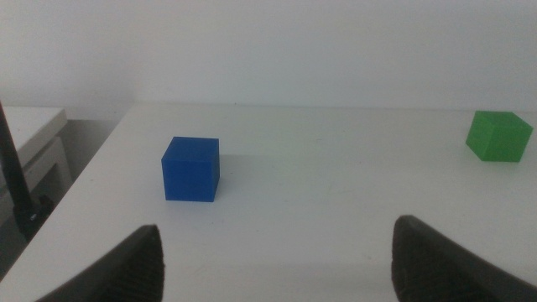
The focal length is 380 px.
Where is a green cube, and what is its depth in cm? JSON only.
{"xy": [498, 135], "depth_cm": 48.0}
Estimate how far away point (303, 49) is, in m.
0.61
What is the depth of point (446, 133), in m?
0.57
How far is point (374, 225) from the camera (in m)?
0.39
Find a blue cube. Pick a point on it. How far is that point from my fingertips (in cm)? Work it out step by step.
Where the fingertips would meet: pixel (284, 244), depth ≈ 11.9 cm
Blue cube: pixel (190, 169), depth ≈ 38.7 cm
Ahead = object depth − fingertip depth = 38.7 − 11.9 = 26.8 cm
Right of the fingertips ≈ -8.7 cm
Down from the fingertips ≈ -1.2 cm
Total distance = √(ahead² + right² + down²) = √(26.8² + (-8.7)² + (-1.2)²) = 28.2 cm
